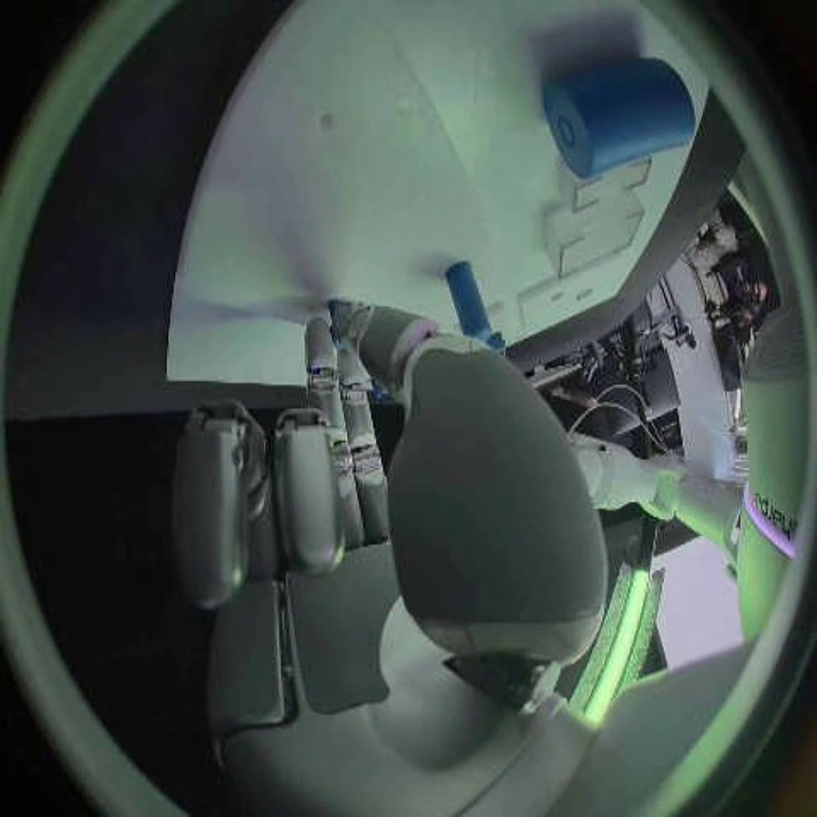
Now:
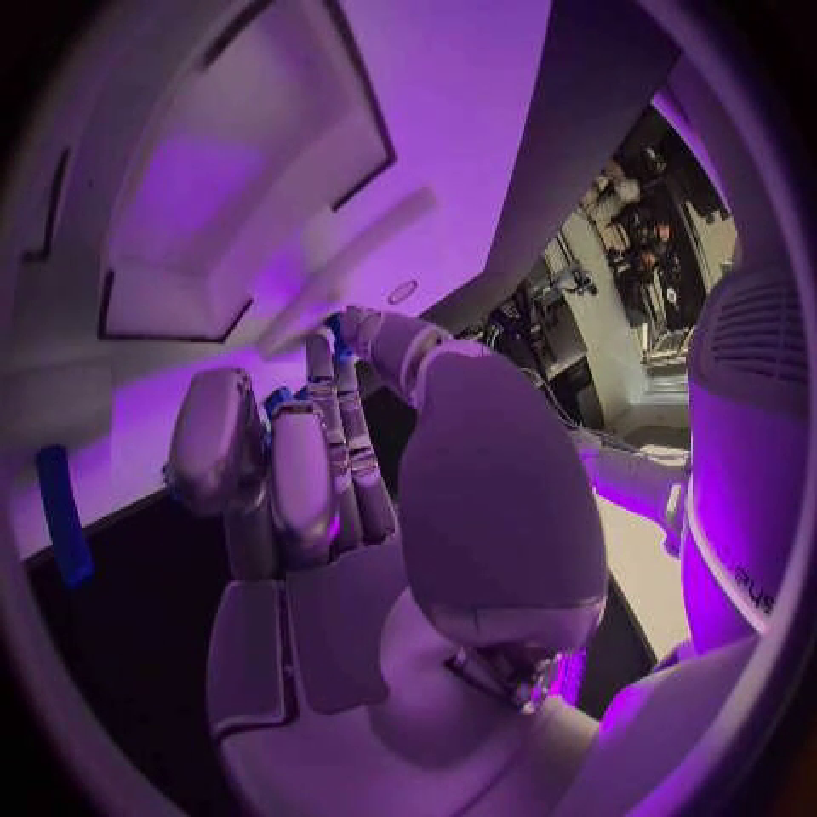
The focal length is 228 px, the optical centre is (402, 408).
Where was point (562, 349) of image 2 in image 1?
[656, 397]
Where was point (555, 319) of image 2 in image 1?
[653, 364]
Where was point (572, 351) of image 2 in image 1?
[666, 401]
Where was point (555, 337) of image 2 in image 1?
[651, 384]
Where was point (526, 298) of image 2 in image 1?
[632, 332]
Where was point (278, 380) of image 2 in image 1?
[505, 325]
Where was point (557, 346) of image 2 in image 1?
[652, 393]
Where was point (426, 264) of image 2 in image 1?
[596, 283]
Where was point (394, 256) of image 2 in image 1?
[592, 273]
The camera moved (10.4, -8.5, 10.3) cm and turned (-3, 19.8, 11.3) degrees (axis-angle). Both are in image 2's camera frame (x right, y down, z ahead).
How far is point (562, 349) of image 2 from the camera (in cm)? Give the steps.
In image 1: (656, 397)
Lens distortion: too large to triangulate
Estimated depth ≈ 124.2 cm
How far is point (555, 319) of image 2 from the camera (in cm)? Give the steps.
In image 1: (653, 364)
Lens distortion: too large to triangulate
Estimated depth ≈ 124.1 cm
